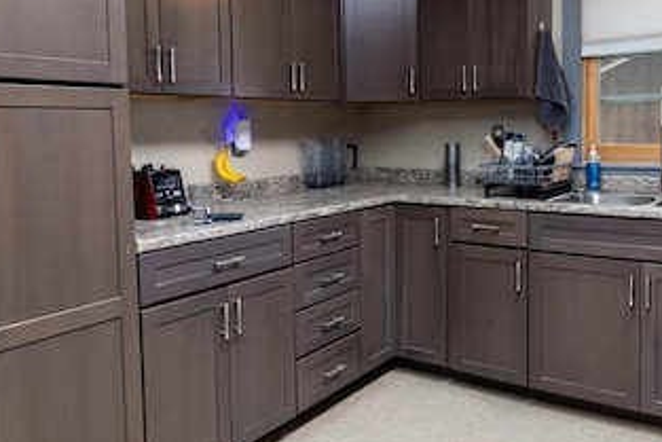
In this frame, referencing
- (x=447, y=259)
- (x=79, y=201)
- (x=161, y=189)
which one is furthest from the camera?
(x=447, y=259)

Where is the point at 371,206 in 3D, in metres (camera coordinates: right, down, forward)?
(0.20, -0.08, 3.00)

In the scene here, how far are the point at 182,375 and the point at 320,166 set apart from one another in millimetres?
1675

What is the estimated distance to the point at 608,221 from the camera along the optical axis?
252 centimetres

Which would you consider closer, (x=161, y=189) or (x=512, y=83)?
(x=161, y=189)

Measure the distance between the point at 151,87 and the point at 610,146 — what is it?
88.3 inches

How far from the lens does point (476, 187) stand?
347 centimetres

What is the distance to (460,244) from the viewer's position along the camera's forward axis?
298cm

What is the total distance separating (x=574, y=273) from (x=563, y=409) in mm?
634

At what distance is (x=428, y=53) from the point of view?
10.8 feet

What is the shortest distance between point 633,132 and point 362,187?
1.49 m

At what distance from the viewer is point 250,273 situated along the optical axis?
2.40 metres

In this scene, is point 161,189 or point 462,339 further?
point 462,339

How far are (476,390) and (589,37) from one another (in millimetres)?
1867

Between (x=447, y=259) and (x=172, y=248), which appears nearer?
(x=172, y=248)

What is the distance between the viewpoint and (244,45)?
9.07 feet

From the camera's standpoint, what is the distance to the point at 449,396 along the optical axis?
300 centimetres

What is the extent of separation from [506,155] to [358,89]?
0.86 meters

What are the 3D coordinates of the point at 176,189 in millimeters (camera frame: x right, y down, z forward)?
(-621, -138, 2627)

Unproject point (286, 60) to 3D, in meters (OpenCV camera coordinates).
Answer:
(-0.20, -0.77, 2.99)

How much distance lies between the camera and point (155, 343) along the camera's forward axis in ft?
6.85

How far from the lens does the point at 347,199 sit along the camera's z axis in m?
3.00

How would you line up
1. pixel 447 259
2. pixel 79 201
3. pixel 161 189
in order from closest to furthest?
pixel 79 201 < pixel 161 189 < pixel 447 259
